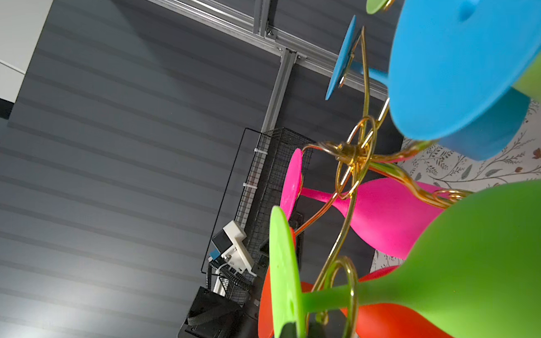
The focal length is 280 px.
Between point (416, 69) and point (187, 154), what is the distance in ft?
2.313

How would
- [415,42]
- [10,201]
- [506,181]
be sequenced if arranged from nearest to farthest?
[415,42], [506,181], [10,201]

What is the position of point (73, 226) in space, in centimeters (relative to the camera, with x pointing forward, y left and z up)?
(72.2, 45.7, -12.9)

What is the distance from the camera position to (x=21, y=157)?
0.718 meters

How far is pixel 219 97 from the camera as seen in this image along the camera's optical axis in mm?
771

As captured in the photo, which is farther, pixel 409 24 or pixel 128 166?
pixel 128 166

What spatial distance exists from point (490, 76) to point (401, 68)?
5.3cm

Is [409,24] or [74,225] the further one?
[74,225]

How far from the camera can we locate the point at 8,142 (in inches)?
28.26

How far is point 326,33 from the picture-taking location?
0.692 m

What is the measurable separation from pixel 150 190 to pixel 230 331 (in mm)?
439

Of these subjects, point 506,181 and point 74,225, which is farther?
point 74,225

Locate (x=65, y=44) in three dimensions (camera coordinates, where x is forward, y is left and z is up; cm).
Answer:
(74.1, 47.7, 27.4)

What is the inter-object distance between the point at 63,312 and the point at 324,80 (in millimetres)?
846

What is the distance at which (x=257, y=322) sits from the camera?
409 mm

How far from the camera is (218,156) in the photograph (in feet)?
2.503

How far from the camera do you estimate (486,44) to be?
0.067m

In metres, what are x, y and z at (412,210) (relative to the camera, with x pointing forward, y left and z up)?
(0.250, -0.135, -0.037)

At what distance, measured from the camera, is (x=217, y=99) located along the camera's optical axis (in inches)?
30.30

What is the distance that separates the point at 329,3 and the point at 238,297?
1.851ft

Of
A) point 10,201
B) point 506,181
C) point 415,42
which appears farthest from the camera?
point 10,201

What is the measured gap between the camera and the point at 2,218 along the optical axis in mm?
708

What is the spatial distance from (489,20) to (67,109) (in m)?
0.855
